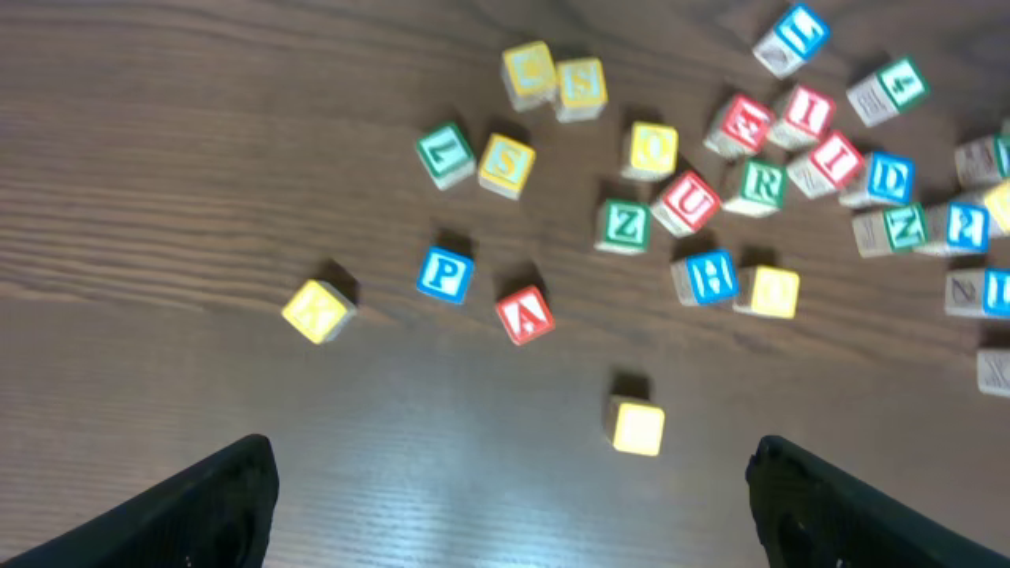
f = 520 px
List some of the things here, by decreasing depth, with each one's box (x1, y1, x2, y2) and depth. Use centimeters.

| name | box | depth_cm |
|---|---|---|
| blue letter block | [775, 3, 830, 60] | 35.2 |
| blue letter block | [945, 202, 989, 254] | 35.2 |
| blue letter block | [866, 151, 915, 205] | 35.1 |
| red letter block | [769, 85, 835, 150] | 35.0 |
| red letter block | [787, 133, 863, 199] | 34.9 |
| red letter block | [704, 95, 775, 159] | 34.7 |
| yellow letter block | [734, 267, 800, 319] | 34.4 |
| yellow letter block | [556, 58, 608, 123] | 34.4 |
| yellow letter block | [622, 121, 679, 181] | 34.4 |
| red letter block | [650, 172, 721, 237] | 34.3 |
| blue letter block | [685, 249, 739, 305] | 34.2 |
| yellow letter block | [502, 41, 557, 112] | 34.2 |
| green letter block | [597, 200, 650, 256] | 34.1 |
| yellow letter block | [478, 134, 535, 200] | 33.9 |
| yellow letter block | [608, 396, 664, 456] | 33.5 |
| red letter block | [497, 286, 554, 346] | 33.5 |
| blue letter block | [417, 246, 473, 305] | 33.4 |
| yellow letter block | [282, 279, 357, 344] | 32.9 |

